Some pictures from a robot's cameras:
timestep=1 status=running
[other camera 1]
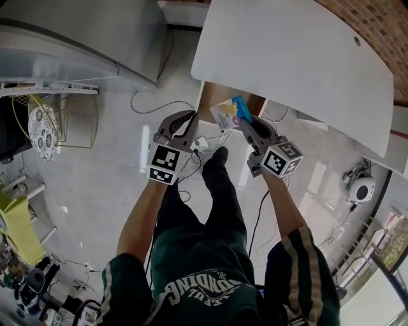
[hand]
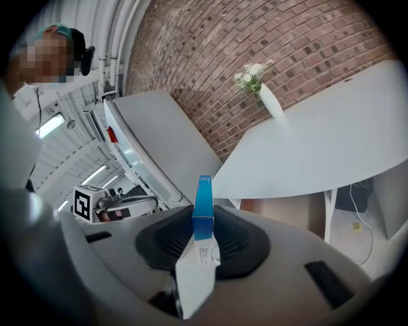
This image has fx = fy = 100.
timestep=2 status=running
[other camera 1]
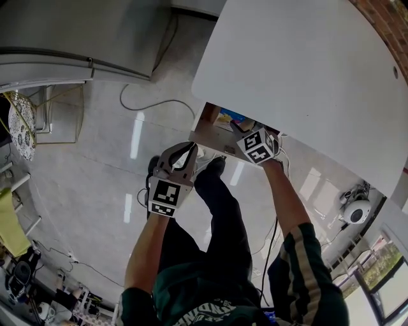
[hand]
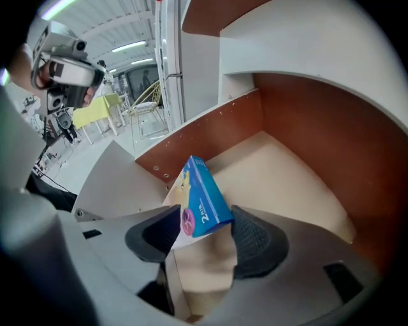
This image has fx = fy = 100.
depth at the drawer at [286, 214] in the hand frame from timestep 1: 25.3cm
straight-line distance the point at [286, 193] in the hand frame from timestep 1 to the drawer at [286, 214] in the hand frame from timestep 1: 24.4cm
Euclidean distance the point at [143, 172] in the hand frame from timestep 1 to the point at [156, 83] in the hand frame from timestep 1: 95.8cm
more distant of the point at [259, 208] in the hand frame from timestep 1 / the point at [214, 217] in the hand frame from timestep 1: The point at [259, 208] in the hand frame from timestep 1
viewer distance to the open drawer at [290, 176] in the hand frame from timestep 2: 12.0cm
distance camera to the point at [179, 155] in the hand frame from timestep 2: 18.7cm
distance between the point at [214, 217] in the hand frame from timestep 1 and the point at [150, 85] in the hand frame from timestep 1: 138.4cm
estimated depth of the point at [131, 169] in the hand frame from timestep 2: 14.9cm
